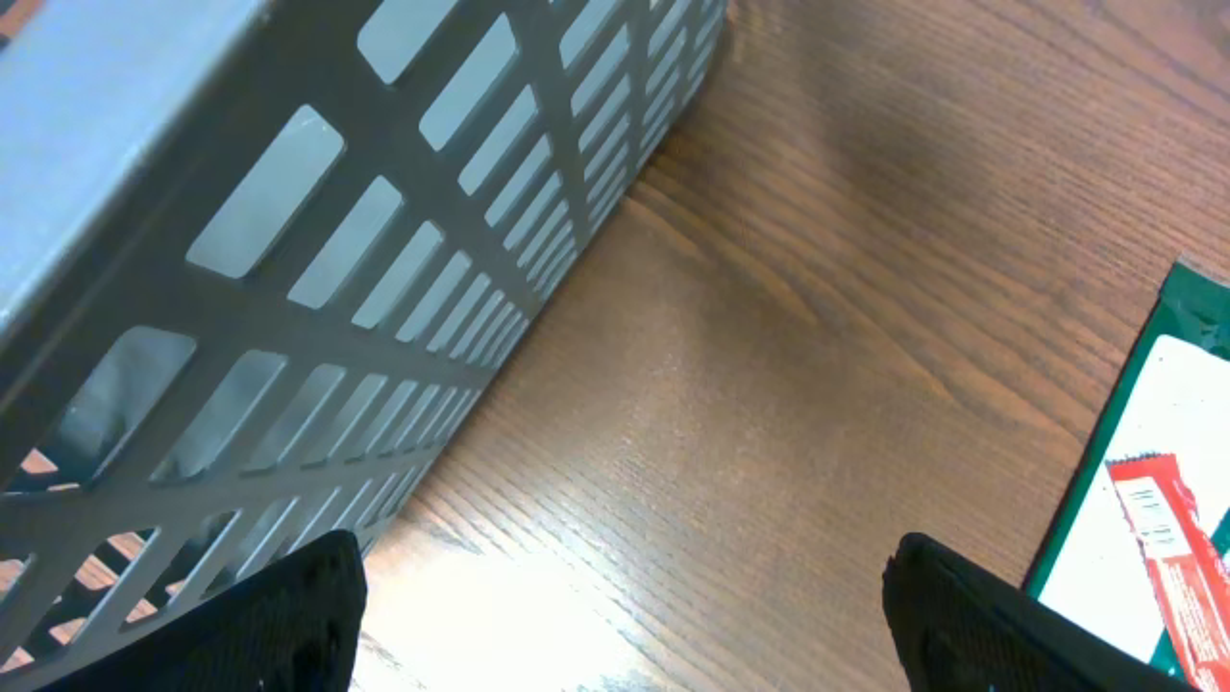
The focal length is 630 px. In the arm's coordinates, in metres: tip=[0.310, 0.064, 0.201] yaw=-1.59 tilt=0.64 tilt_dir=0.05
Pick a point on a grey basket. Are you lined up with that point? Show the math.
Grey basket: at (227, 298)
Where the gripper would land if lowered straight down: (639, 498)
Offset right in the image: about -0.067 m
Offset up in the image: about 0.042 m
Image right, in the arm's axes = (cos(yaw), sin(yaw)) = (cos(-1.59), sin(-1.59)) = (-0.019, -1.000)
Image up, in the arm's axes = (-sin(yaw), cos(yaw)) = (1.000, -0.019)
Move = offset right * image right + offset up * image up = -0.067 * (-0.019, -1.000) + 0.042 * (1.000, -0.019) = (0.043, 0.066) m
Target = tip + move = (0.310, 0.064) + (0.043, 0.066) = (0.353, 0.130) m
Length of the move = sqrt(0.043^2 + 0.066^2) = 0.079 m
Lined up (within 0.02 m)? 0.079 >= 0.02, so no
